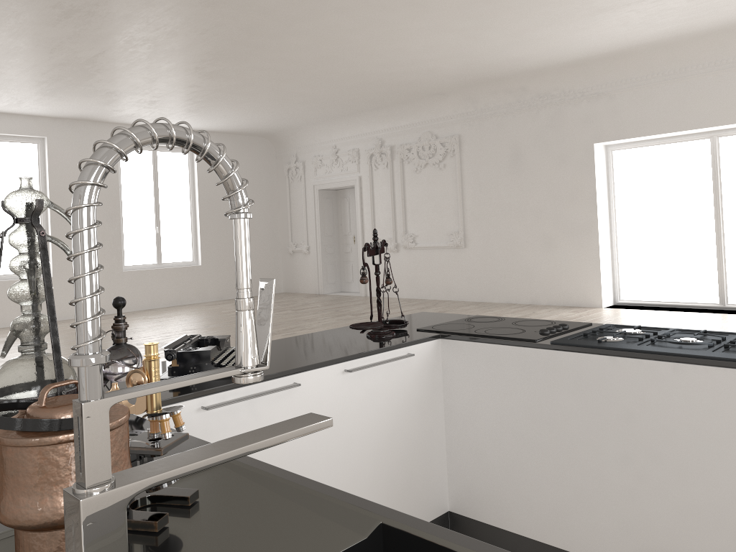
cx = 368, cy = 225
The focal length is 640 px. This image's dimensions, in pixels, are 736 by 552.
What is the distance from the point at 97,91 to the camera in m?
10.1

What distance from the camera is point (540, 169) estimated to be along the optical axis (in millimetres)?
10693

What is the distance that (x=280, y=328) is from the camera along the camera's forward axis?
942 centimetres

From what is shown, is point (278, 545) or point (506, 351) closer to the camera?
point (278, 545)

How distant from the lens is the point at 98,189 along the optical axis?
53cm

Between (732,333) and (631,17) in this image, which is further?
(631,17)

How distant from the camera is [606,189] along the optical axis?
33.8 feet

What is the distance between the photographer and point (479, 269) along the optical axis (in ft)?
38.1

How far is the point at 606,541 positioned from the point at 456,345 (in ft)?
2.99

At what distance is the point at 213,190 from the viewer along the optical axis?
14.4 meters

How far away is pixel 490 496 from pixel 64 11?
20.9 ft

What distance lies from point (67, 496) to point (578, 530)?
2334 mm

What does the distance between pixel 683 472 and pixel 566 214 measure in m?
8.61

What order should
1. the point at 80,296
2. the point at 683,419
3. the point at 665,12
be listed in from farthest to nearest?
the point at 665,12 > the point at 683,419 > the point at 80,296

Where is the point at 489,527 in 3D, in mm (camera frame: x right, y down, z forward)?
(513, 1272, 2675)

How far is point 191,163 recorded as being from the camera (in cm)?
1420

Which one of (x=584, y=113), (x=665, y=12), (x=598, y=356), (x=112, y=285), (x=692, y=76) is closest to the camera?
(x=598, y=356)

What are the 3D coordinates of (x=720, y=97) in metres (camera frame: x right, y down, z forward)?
(4.85, -1.76, 8.75)

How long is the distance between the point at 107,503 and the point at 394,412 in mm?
2172

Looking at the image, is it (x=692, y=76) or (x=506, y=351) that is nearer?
(x=506, y=351)

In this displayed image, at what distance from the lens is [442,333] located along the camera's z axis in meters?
2.83

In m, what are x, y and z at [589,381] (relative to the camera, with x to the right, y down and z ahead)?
(0.82, 0.58, 2.35)

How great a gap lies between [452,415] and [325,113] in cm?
1058
